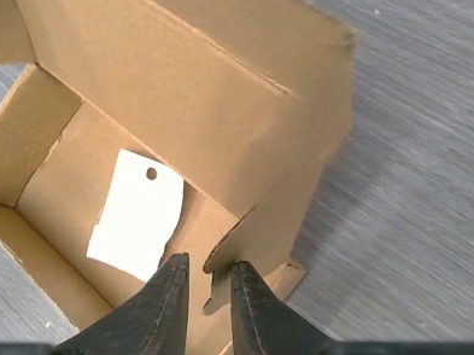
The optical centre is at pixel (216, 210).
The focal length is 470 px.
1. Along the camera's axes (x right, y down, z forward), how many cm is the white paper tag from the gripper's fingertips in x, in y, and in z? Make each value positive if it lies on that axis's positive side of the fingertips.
(-4.6, -0.5, 12.8)
